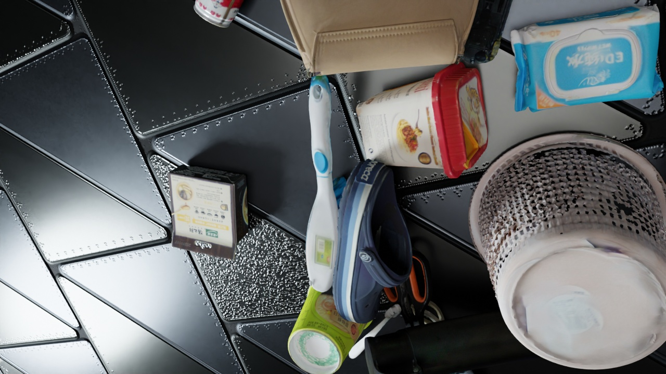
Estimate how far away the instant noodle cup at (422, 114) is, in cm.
55.8
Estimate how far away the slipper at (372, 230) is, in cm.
60.4
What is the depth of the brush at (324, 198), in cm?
62.5
